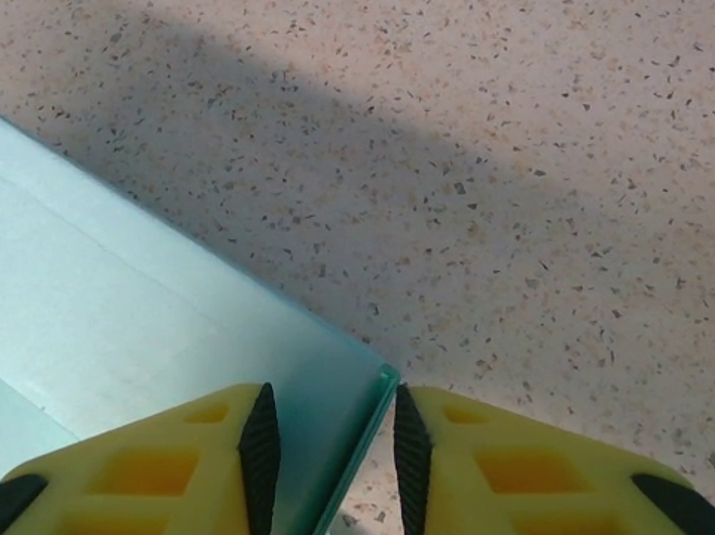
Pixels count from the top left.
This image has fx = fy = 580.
What is the distance between the camera and the paper box at (31, 312)?
a) 48 mm b) 104 mm
-> b
vertical offset of the paper box at (31, 312) from the tool axis in the end effector's frame?
-> up 8 mm
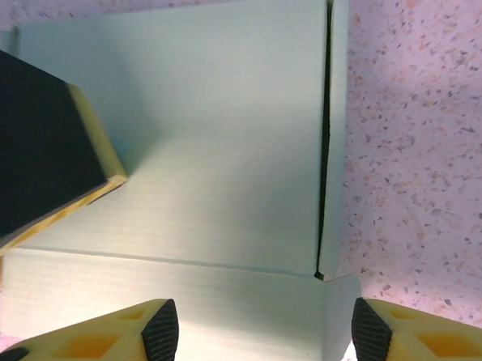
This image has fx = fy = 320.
What is the distance between the camera and the box at (219, 100)?
a) 122 mm b) 58 mm
-> a
vertical offset of the box at (219, 100) from the tool axis in the end effector's frame?
a) down 52 mm b) up 52 mm
-> b
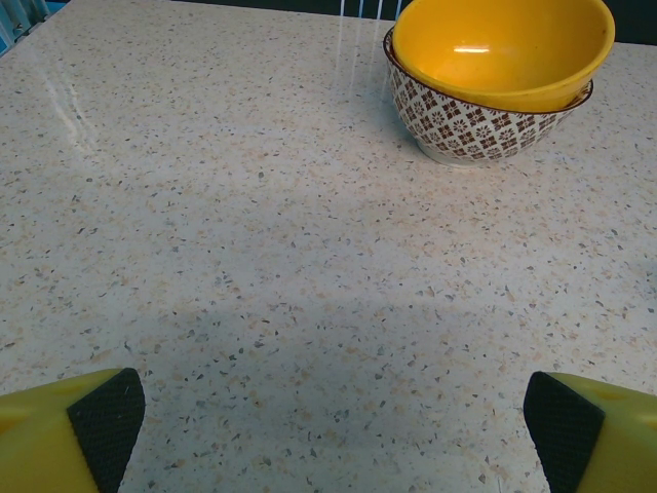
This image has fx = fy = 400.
What is the distance between the camera and the yellow bowl at (514, 55)?
a) 576 mm b) 874 mm c) 250 mm d) 379 mm
-> c
vertical offset of the yellow bowl at (514, 55) from the tool axis in the end effector's frame?
a) down 66 mm b) up 66 mm
-> b
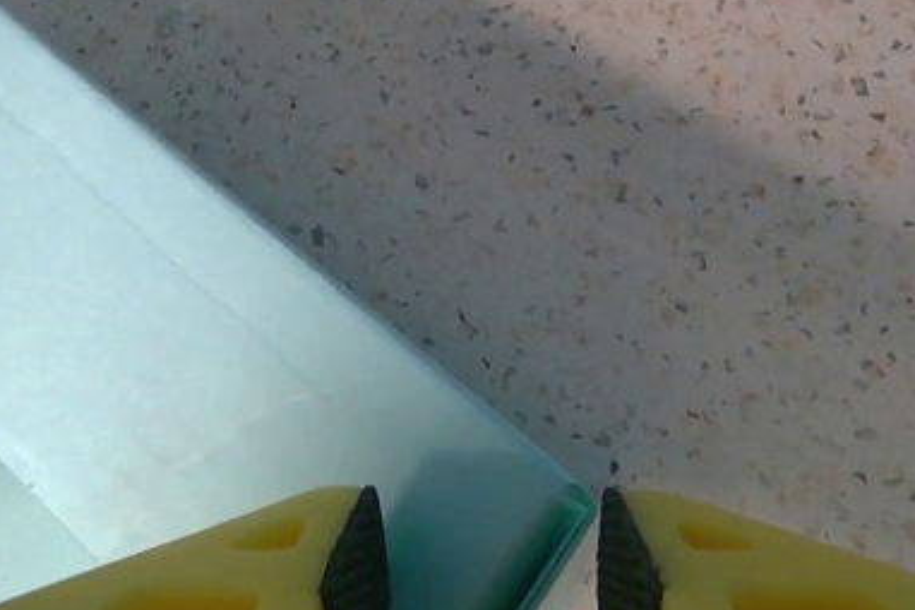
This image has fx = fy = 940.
What is the distance between the camera and the box at (140, 359)?
a) 213 mm b) 49 mm c) 102 mm d) 447 mm
-> c
vertical offset of the box at (140, 359) from the tool axis in the end effector's frame?
-> up 10 mm
